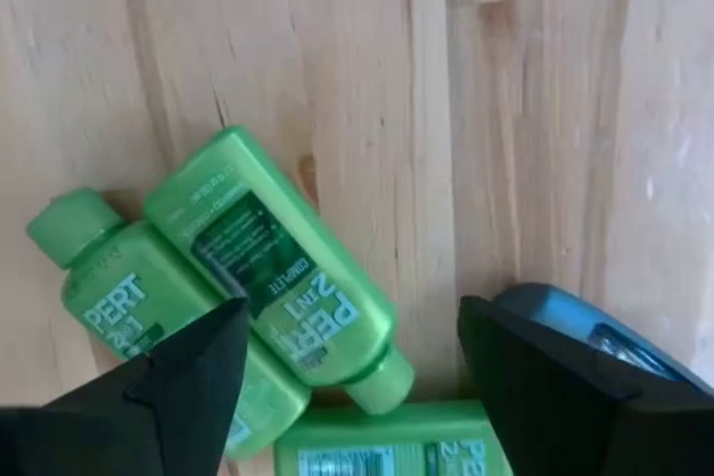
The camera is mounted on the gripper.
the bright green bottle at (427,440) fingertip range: 61 mm
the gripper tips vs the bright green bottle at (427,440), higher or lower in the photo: higher
